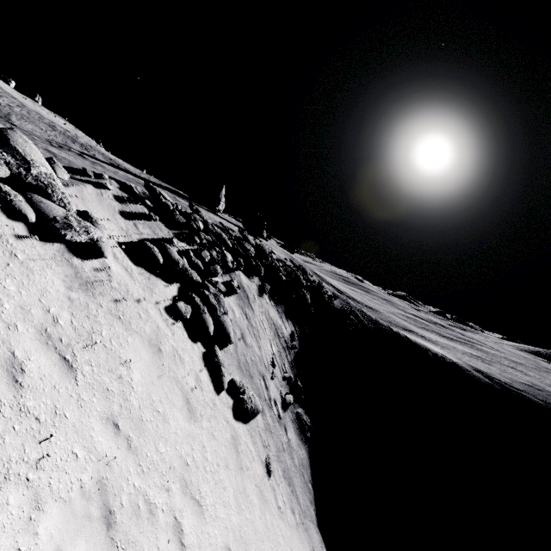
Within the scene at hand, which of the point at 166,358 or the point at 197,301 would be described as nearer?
the point at 166,358

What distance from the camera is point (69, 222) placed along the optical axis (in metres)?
7.64

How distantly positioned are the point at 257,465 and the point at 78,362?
29.2 ft

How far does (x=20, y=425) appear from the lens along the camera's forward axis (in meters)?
4.52

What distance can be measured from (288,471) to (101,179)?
16651 mm

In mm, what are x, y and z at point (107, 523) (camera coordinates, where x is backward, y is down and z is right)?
(-5078, 4578, -3102)

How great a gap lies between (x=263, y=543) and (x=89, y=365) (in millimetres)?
8858

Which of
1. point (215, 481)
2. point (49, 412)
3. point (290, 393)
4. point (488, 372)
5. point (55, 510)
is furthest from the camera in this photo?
point (488, 372)

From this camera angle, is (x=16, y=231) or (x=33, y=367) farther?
(x=16, y=231)

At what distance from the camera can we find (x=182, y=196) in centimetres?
5322

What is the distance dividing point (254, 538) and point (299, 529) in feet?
14.1

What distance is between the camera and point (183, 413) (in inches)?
342

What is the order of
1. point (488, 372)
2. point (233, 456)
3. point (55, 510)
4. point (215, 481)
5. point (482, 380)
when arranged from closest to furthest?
point (55, 510), point (215, 481), point (233, 456), point (482, 380), point (488, 372)

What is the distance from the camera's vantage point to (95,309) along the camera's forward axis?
7.40 m

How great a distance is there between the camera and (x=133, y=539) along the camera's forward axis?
5.42m

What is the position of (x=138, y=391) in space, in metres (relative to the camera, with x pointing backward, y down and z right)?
(-7.32, 3.08, -3.65)

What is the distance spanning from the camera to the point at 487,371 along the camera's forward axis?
54625mm

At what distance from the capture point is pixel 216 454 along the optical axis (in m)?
9.35

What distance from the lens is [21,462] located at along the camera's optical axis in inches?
169

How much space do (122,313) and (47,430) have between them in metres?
3.71

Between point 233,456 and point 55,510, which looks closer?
point 55,510

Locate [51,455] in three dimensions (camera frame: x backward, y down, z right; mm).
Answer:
(-4730, 3082, -3851)

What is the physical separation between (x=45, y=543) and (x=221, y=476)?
5.91 metres
